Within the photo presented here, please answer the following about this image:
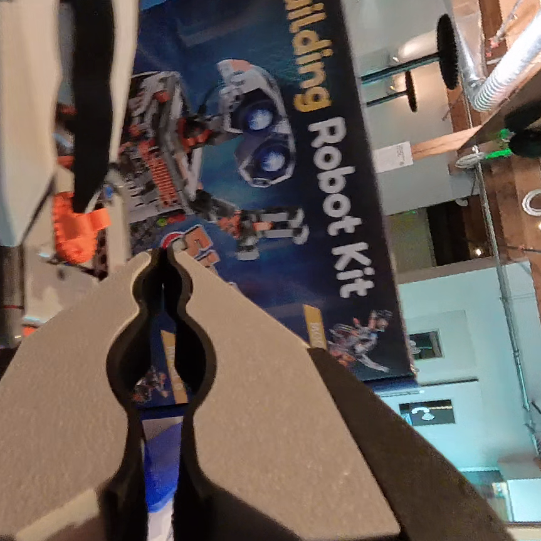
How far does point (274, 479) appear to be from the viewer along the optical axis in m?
0.071

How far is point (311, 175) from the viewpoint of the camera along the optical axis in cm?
30.8

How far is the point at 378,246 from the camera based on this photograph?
0.302 m

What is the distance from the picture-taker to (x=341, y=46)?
31.0 centimetres
